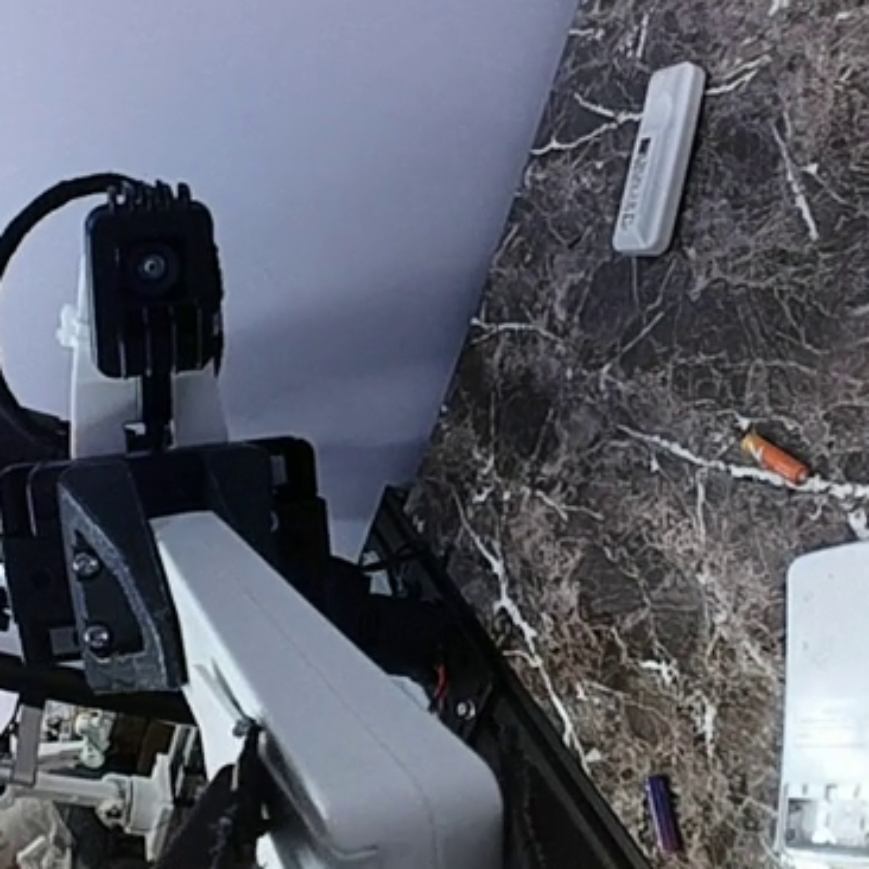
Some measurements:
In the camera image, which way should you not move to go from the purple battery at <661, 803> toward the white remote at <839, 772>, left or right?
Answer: left
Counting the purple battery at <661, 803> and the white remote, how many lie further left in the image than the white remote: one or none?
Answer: one
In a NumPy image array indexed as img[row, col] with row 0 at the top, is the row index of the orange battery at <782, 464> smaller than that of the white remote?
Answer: yes
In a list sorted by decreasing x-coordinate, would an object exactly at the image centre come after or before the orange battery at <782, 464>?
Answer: after
